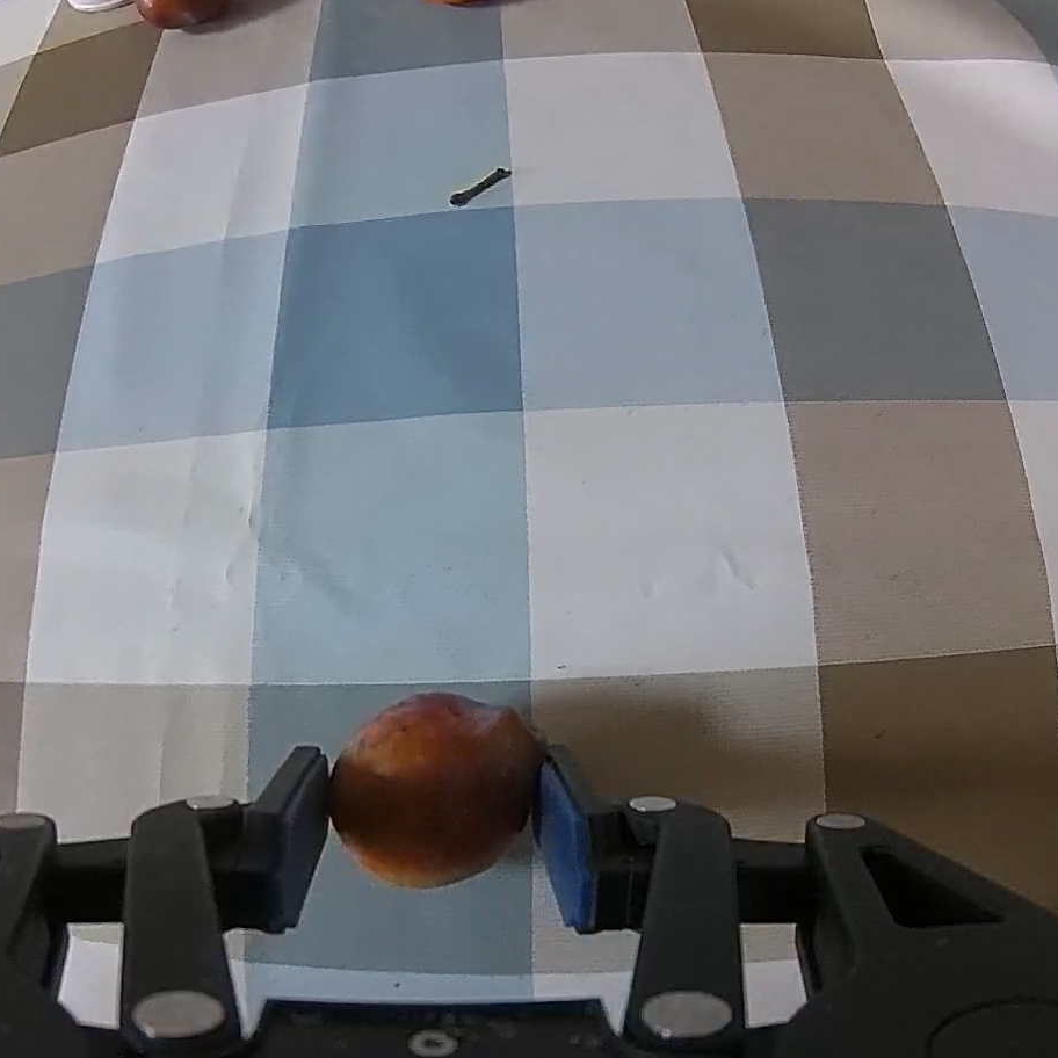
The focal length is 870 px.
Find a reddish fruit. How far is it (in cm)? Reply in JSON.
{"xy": [430, 791], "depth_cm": 13.1}
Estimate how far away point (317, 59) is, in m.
0.260
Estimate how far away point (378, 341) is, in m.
0.221
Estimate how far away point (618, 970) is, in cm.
16.7
